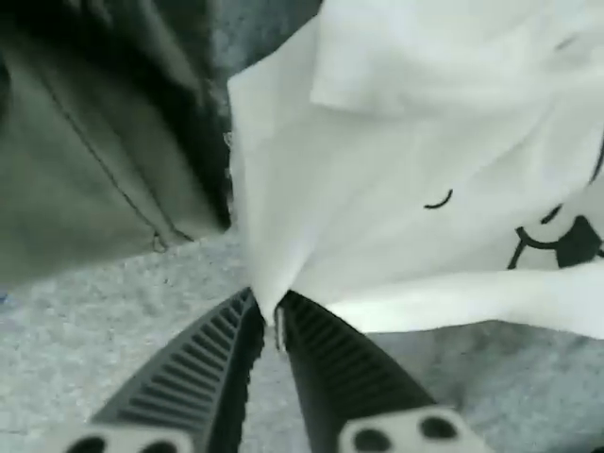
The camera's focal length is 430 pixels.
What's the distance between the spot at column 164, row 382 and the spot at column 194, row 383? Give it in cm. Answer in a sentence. The real-world distance between the spot at column 164, row 382 and the spot at column 194, row 383 is approximately 0.6 cm.
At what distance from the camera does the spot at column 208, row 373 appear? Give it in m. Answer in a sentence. Along the camera's viewing axis, the spot at column 208, row 373 is 0.093 m out.
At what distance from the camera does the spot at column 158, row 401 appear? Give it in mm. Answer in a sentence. The distance between the lens and the spot at column 158, row 401 is 85 mm.
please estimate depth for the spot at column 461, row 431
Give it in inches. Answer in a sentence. The camera is separated from the spot at column 461, row 431 by 2.9 in.
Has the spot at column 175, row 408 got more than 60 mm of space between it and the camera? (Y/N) Y
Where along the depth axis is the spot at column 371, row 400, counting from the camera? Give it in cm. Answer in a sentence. The z-distance from the camera to the spot at column 371, row 400 is 8.6 cm.
